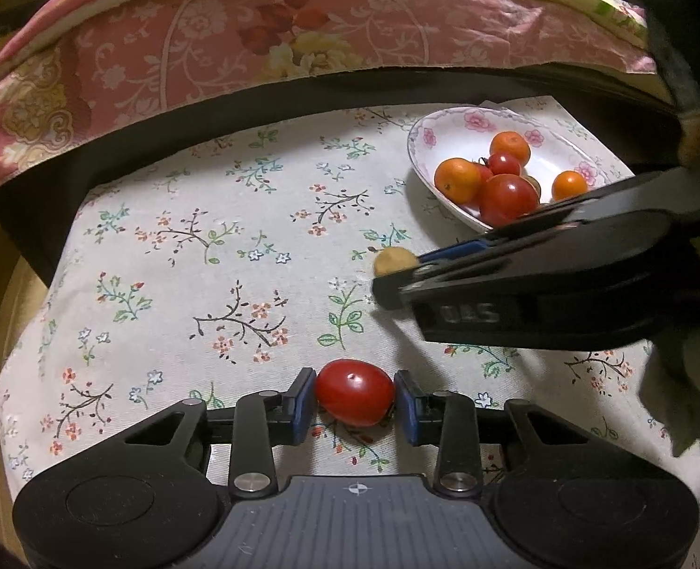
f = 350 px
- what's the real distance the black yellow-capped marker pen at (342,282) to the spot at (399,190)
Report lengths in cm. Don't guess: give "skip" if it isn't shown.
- skip
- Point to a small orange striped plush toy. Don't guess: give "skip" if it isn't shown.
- skip
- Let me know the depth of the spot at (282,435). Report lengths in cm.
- 10.1 cm
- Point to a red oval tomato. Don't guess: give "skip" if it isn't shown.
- (354,405)
